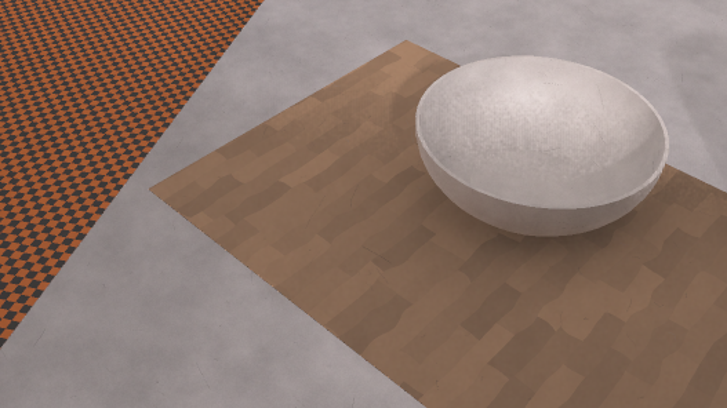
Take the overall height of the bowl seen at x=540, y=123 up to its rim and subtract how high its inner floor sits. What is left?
Roughly 5.3 cm

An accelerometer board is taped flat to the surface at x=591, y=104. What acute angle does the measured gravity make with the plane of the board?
Roughly 27°

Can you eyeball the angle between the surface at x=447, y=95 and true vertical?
Roughly 15°

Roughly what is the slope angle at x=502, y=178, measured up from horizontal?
Roughly 0°

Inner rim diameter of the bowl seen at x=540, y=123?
Roughly 15.1 cm

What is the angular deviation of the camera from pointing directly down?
Roughly 47°

